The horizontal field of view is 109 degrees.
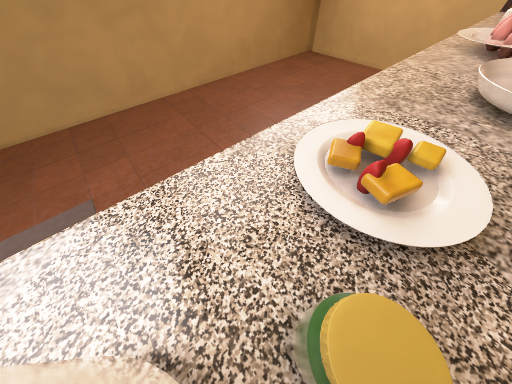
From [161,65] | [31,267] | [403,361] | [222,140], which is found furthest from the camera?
[161,65]

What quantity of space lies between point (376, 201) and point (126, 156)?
225.4 cm

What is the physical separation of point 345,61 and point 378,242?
172.22 inches

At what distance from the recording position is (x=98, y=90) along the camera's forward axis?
2.26m

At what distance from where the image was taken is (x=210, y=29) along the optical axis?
8.608 ft

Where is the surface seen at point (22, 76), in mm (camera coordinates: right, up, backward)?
(-2356, 1165, -1847)

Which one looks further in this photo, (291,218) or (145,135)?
(145,135)

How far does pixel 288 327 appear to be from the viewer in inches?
9.66

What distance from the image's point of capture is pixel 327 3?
3321 millimetres

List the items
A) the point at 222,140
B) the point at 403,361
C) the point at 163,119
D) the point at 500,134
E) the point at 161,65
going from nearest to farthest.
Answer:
the point at 403,361, the point at 500,134, the point at 222,140, the point at 163,119, the point at 161,65

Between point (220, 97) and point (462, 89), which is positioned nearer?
point (462, 89)

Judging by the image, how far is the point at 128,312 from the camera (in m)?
0.26

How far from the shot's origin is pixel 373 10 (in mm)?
2899

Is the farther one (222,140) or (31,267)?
(222,140)

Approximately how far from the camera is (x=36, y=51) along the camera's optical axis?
5.943 ft

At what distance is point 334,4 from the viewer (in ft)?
10.66

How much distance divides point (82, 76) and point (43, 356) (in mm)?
2976

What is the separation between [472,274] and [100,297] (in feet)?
1.85

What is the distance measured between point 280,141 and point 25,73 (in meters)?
2.94

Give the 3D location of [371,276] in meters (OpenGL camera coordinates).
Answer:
(0.178, -0.130, -0.282)

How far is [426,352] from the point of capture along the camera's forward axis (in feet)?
0.40

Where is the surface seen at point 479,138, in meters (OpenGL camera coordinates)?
(0.593, 0.142, -0.486)

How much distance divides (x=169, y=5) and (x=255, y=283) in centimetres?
324.9
